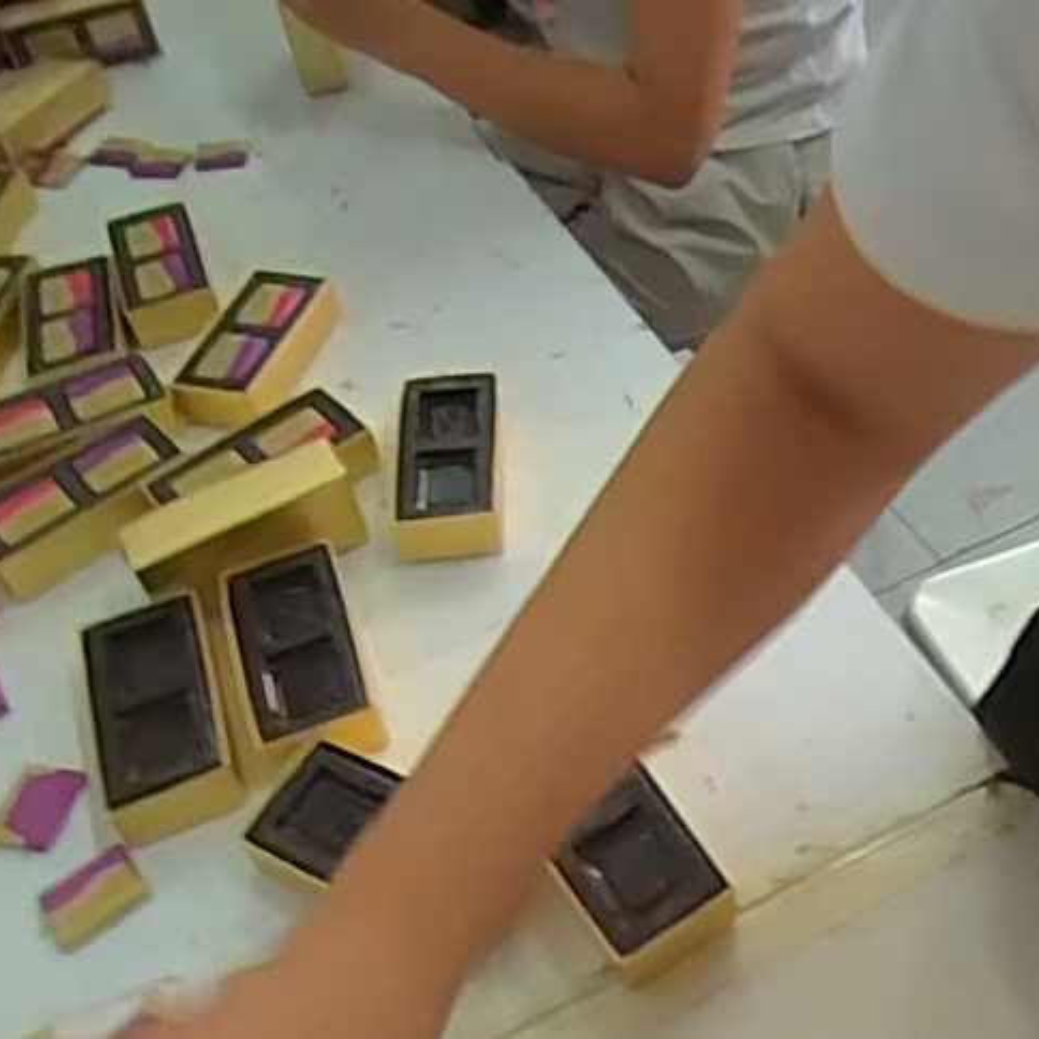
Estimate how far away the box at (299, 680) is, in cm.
59.1
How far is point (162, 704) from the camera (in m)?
0.558
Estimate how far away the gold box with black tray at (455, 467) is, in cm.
67.4
